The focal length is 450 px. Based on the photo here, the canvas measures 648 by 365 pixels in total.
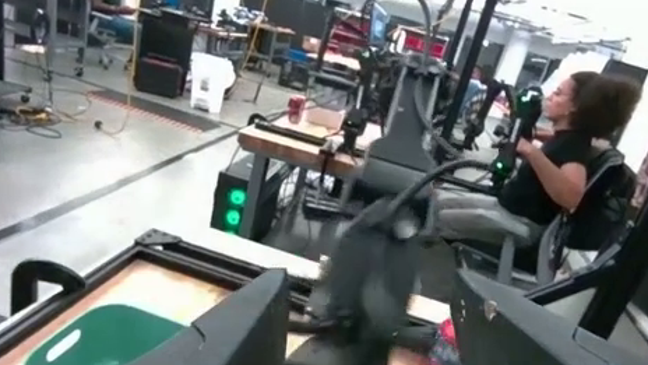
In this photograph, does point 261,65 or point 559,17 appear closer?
point 559,17

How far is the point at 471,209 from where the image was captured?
2.229m

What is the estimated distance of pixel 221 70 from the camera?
5.457m

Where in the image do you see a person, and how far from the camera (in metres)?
[569, 154], 1.935 metres

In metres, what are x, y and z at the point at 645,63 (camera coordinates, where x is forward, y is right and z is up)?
(4.339, 3.108, 1.144)

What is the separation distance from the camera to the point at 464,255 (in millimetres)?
2212

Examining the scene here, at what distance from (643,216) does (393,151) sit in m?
0.412

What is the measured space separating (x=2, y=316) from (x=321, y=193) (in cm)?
186.4

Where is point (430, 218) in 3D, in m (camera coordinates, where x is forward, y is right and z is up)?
(0.351, 0.084, -0.029)

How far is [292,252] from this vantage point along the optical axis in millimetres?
2531

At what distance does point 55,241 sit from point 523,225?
2.325 m

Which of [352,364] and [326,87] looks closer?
[352,364]

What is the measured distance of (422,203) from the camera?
350 mm

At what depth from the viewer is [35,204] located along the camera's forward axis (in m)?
2.658

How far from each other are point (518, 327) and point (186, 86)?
6015 millimetres

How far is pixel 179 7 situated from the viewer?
214.56 inches

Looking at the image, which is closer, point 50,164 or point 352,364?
point 352,364

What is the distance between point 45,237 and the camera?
2.364m
